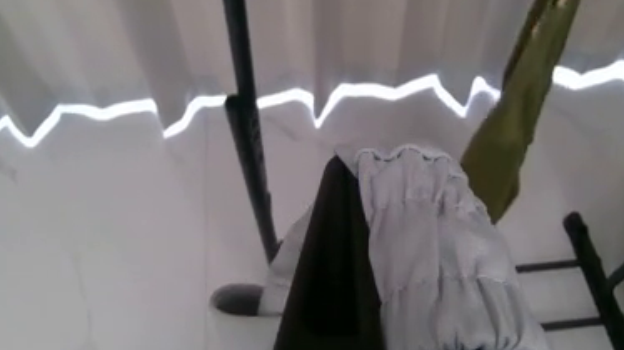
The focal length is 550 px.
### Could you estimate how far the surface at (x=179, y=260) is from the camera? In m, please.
The camera sees the surface at (x=179, y=260) at a depth of 1.260 m.

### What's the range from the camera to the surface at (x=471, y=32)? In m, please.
The camera is separated from the surface at (x=471, y=32) by 1.316 m.

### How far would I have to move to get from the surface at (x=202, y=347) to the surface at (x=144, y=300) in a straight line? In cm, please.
The surface at (x=202, y=347) and the surface at (x=144, y=300) are 17.4 cm apart.

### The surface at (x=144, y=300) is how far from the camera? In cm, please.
From the viewpoint of this photo, the surface at (x=144, y=300) is 120.8 cm away.

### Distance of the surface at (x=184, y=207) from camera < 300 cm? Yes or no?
Yes.

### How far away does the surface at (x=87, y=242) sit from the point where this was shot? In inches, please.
The surface at (x=87, y=242) is at a depth of 50.8 in.

